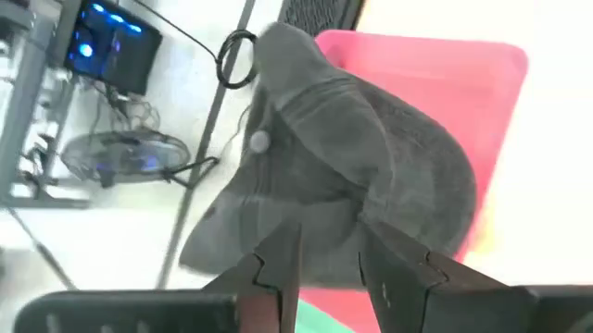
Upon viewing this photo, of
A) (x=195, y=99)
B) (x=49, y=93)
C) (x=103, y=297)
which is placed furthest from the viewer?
(x=49, y=93)

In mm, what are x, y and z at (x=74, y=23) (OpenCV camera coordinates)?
(-1306, -850, 1725)

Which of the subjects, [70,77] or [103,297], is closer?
[103,297]

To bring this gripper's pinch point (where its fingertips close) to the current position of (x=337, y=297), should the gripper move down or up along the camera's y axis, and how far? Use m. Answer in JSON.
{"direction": "down", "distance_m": 0.093}

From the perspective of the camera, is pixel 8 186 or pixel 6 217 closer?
pixel 8 186

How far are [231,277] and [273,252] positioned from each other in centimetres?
1.4

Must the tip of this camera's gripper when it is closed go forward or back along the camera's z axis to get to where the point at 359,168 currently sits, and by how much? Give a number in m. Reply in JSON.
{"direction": "forward", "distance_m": 0.069}

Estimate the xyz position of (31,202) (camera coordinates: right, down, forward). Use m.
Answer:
(-1.841, 0.225, 2.036)

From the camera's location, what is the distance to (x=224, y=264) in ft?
0.642

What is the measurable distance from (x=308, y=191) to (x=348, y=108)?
0.058 meters

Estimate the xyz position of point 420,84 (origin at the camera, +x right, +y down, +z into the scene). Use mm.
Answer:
(124, -87, 304)

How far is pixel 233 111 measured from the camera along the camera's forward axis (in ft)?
5.244

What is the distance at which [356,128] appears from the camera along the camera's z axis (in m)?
0.177

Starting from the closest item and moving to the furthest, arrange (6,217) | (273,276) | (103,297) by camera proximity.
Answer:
1. (103,297)
2. (273,276)
3. (6,217)

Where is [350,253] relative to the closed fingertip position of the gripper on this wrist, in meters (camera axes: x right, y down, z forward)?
(0.020, 0.030, 0.066)

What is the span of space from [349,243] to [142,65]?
228.4 centimetres

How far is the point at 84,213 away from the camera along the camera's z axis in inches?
88.83

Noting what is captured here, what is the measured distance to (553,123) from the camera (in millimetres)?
247

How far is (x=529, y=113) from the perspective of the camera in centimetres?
25.6

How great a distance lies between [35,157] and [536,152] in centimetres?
295.5

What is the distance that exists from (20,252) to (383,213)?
3642mm

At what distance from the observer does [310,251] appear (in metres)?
0.179

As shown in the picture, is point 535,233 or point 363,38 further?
point 363,38

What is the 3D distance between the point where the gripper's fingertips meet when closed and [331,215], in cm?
7.7

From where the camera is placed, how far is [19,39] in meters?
1.835

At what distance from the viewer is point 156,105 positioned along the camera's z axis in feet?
6.480

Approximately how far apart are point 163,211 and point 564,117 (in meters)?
1.883
